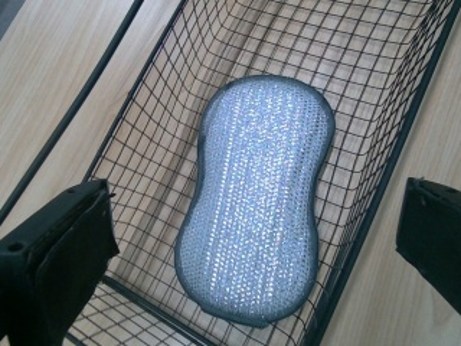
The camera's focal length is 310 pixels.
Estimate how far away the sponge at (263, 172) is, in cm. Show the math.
True size ≈ 16.6 cm
Edge pixels: (233, 321), (284, 77)
Apparent size = sqrt((284 - 233)^2 + (321 - 77)^2) = 249 px
Distance = focal length * true size / apparent size = 310 * 16.6 / 249 = 20.7 cm
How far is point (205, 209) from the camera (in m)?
0.213
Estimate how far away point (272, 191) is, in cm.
20.6
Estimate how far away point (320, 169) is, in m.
0.212
